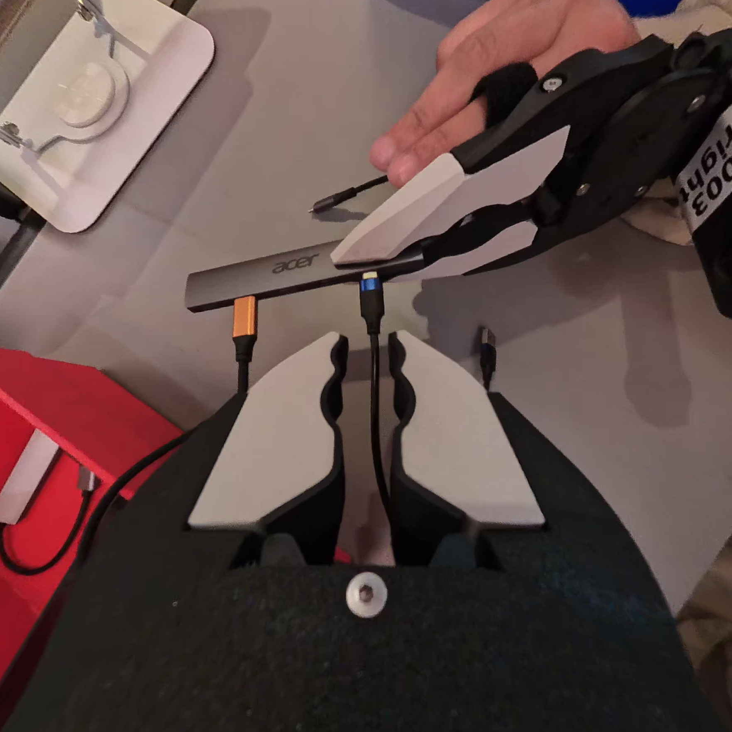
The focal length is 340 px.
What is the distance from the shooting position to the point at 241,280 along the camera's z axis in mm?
165

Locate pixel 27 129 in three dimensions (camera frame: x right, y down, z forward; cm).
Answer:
(-32.4, -22.8, 32.5)

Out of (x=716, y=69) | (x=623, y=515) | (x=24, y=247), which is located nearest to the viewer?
(x=716, y=69)

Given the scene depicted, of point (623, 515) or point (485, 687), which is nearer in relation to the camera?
point (485, 687)

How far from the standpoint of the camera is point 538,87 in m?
0.112

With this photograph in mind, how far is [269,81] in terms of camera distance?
0.954 ft

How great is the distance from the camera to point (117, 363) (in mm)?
290

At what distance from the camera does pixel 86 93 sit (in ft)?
1.014

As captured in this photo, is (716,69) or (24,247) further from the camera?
(24,247)

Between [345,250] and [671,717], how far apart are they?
14.9cm

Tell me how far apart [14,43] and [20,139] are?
0.459 ft

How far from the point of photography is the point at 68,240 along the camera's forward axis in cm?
31.2

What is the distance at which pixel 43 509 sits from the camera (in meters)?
0.285

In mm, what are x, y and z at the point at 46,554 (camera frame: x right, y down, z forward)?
(-258, 152, 280)

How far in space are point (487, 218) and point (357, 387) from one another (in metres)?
0.142

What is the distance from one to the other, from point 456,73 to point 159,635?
0.597 feet

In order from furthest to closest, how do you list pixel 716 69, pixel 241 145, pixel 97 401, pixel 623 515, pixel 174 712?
pixel 241 145
pixel 97 401
pixel 623 515
pixel 716 69
pixel 174 712

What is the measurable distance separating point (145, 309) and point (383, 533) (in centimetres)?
26.6

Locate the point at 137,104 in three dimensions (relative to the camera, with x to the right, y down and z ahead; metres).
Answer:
(-0.208, -0.240, 0.308)

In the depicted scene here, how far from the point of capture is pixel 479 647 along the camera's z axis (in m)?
0.044

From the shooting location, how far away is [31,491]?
279 mm

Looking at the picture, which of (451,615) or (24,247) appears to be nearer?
(451,615)

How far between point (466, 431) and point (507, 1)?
0.630 ft
